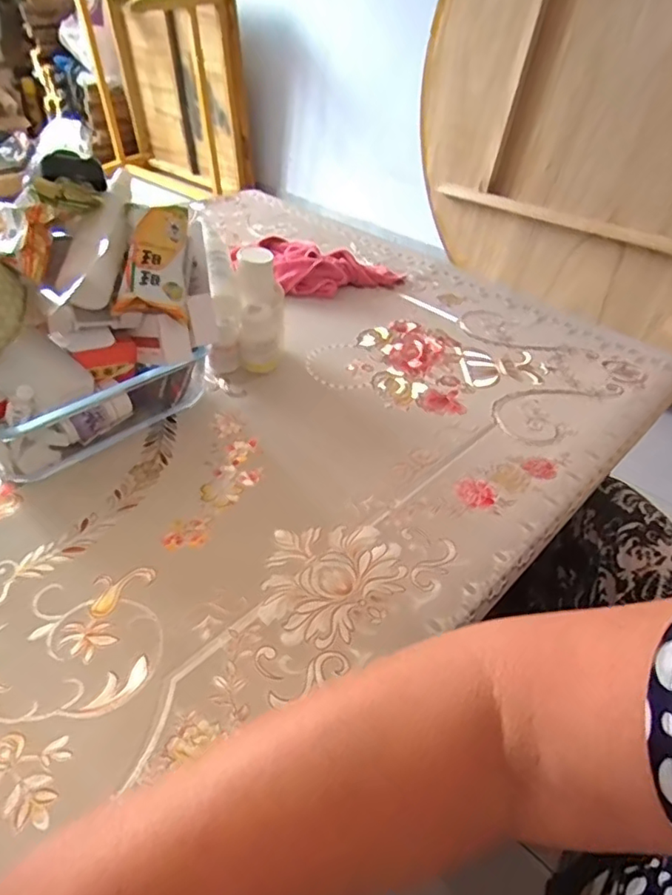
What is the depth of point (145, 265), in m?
0.432
